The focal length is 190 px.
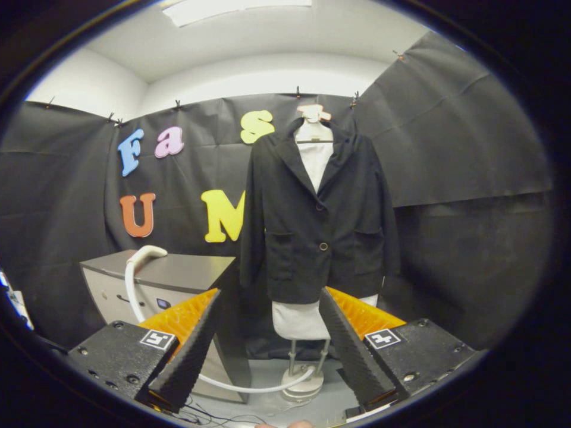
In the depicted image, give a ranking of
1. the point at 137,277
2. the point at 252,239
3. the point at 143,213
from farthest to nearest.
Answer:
the point at 143,213, the point at 252,239, the point at 137,277

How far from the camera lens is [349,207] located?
1.679ft

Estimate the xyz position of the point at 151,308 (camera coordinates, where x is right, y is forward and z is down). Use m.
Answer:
(-0.342, 0.344, 0.285)

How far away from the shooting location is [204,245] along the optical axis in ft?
2.91

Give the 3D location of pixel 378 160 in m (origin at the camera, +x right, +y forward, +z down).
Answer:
(0.304, 0.547, -0.199)

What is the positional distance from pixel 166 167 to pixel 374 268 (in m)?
1.07

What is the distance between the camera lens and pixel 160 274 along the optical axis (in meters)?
0.39

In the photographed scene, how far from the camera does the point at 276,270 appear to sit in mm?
511

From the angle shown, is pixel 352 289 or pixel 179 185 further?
pixel 179 185

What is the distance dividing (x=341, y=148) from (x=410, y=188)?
32.8 centimetres

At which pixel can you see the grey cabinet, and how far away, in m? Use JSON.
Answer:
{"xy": [168, 276], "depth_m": 0.392}

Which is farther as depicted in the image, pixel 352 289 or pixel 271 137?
pixel 271 137

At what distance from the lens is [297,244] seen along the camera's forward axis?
0.51m

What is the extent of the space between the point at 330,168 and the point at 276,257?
324 mm

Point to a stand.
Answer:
[304, 380]

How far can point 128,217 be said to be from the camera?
83.8 cm

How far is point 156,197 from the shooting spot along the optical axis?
33.62 inches

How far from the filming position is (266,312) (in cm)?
94.6

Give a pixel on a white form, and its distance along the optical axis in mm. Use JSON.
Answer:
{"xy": [315, 157], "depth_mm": 548}

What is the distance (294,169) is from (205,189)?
54.9 centimetres

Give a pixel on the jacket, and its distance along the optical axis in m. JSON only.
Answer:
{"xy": [319, 220], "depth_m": 0.515}
